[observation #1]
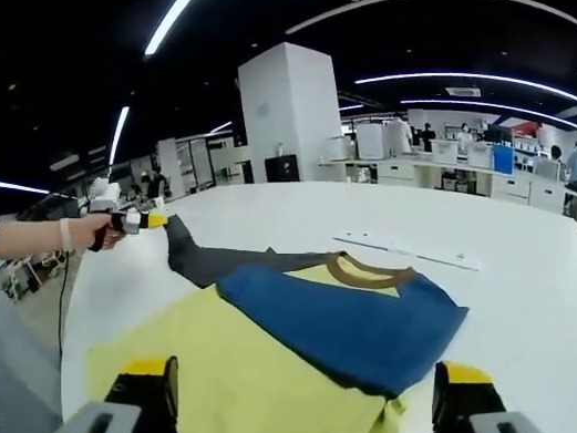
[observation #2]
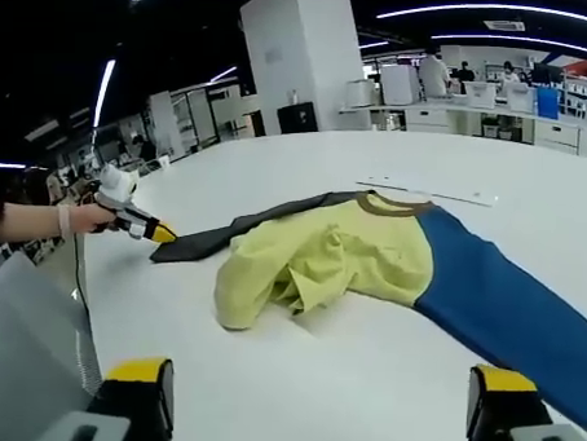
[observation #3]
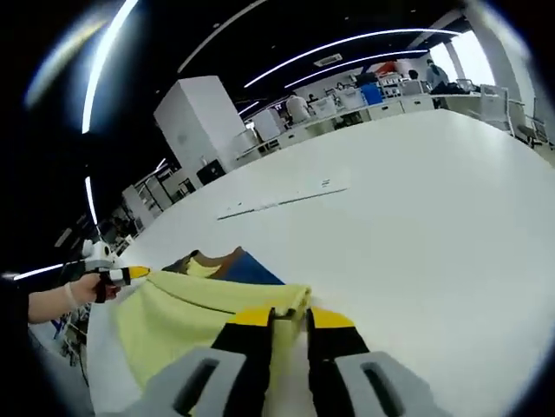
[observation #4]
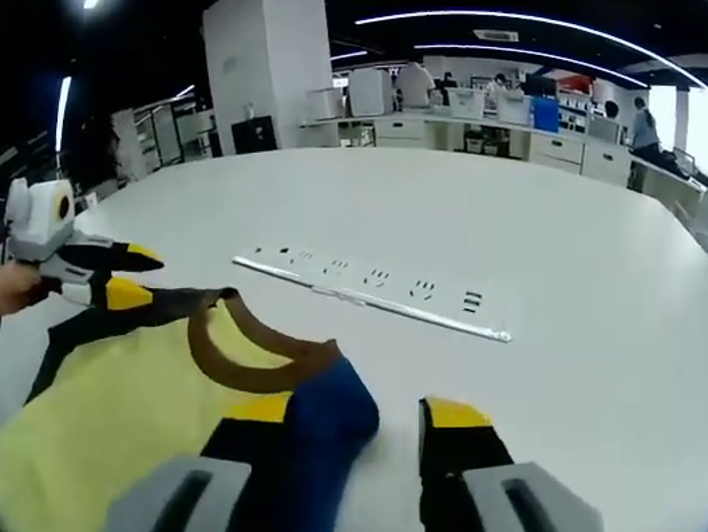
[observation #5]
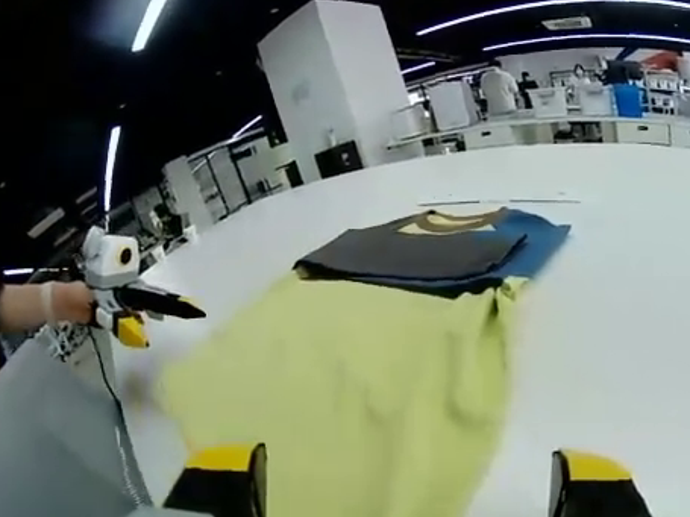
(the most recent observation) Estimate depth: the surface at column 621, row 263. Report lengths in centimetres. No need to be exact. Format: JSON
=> {"value_cm": 21}
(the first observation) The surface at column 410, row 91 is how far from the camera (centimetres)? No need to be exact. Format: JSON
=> {"value_cm": 502}
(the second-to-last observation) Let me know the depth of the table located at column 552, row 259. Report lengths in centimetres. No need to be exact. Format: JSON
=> {"value_cm": 25}
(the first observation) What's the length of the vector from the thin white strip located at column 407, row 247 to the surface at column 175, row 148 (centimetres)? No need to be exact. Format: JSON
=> {"value_cm": 620}
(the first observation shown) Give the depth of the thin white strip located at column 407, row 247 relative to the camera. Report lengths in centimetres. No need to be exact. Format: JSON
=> {"value_cm": 39}
